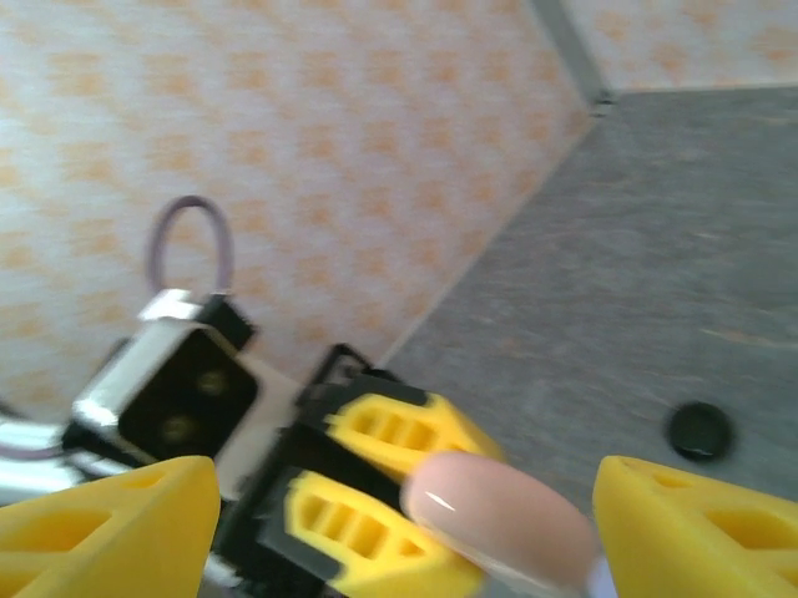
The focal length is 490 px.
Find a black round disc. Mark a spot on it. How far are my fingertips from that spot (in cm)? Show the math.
Where the fingertips would meet: at (405, 478), depth ≈ 9.3 cm
Black round disc: at (700, 430), depth ≈ 38.4 cm
Ahead = object depth - fingertip depth = 38.4 - 9.3 = 29.1 cm
Right of the fingertips ≈ 23.5 cm
Down from the fingertips ≈ 7.3 cm
Distance = √(ahead² + right² + down²) = √(29.1² + 23.5² + 7.3²) = 38.1 cm
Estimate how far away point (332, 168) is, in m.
0.70
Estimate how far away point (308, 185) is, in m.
0.70
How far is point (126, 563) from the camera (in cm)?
6.5
